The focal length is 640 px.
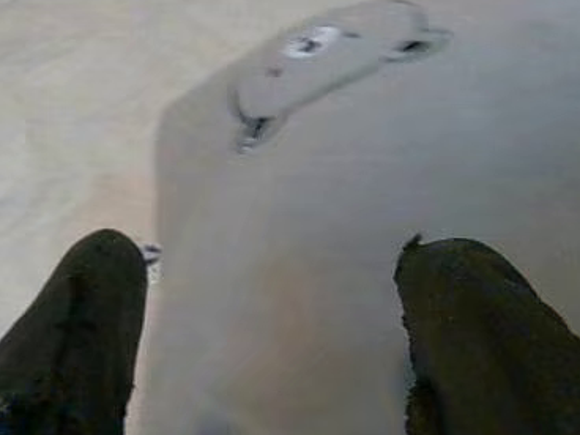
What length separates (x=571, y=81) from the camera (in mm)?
174

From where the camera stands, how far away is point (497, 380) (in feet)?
0.240

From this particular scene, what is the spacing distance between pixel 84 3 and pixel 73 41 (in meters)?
0.068

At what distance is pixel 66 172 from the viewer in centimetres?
39.8

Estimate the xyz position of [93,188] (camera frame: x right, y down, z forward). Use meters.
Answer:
(-0.122, -0.017, 0.385)

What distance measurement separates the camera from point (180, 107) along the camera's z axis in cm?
29.4

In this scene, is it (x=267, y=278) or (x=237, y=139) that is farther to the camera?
(x=237, y=139)

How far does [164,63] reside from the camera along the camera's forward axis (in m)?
0.480

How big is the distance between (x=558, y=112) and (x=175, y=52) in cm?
37.2

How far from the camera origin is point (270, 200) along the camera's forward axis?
0.189 metres

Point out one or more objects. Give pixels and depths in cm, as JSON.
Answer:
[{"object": "grey pillow", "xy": [432, 123], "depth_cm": 17.8}]

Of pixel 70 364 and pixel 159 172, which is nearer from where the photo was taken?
pixel 70 364

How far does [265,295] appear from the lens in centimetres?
16.6

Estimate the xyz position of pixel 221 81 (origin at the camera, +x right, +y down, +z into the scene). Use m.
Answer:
(-0.029, -0.057, 0.266)

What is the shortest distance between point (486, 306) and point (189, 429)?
0.100 metres

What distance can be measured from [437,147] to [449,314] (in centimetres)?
9.4

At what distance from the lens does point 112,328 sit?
3.12 inches

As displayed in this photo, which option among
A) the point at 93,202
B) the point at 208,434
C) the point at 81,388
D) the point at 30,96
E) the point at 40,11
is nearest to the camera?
the point at 81,388
